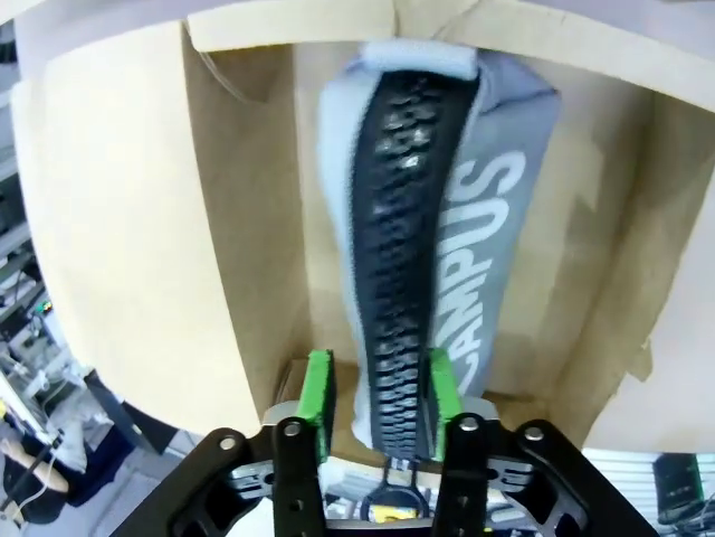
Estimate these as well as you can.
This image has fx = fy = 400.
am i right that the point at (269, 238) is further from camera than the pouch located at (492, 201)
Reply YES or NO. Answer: YES.
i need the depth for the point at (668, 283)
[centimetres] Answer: 11.6 centimetres.
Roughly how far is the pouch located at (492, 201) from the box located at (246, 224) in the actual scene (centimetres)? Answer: 11.1 centimetres.
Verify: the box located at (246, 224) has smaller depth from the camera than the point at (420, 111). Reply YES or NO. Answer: NO.
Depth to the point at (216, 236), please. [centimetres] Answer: 16.4 centimetres.
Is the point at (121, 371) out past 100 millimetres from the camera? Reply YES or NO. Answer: YES.
